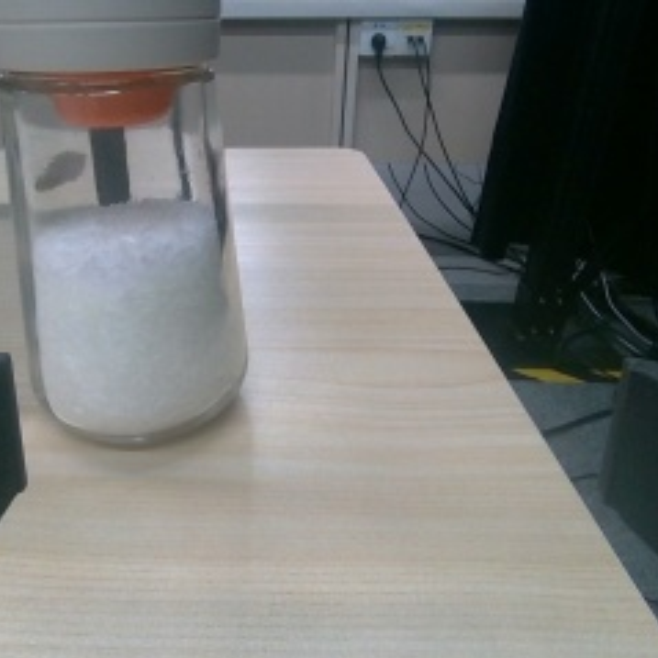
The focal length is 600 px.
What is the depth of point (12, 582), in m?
0.150
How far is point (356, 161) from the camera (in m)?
0.513
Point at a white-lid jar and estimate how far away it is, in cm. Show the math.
Location: (122, 227)
Edge pixels: (16, 226), (228, 209)
Apparent span = √((228 - 16)² + (226 - 209)²) = 213 px
Real span ≈ 5.9 cm
Depth = focal length · real span / apparent span = 600 · 5.9 / 213 = 16.6 cm
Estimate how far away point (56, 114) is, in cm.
14.7
